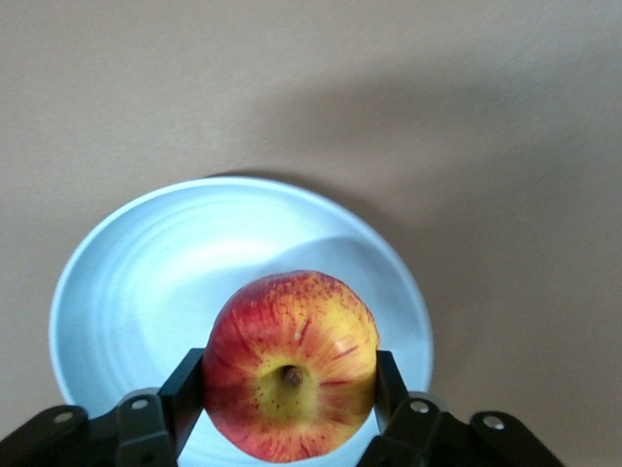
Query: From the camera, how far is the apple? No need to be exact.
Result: ~5 in
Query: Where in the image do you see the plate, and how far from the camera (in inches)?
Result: (x=146, y=282), 8 in
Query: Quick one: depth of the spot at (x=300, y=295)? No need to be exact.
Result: ~5 in
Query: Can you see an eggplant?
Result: nope
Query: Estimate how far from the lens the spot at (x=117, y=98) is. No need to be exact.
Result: ~7 in
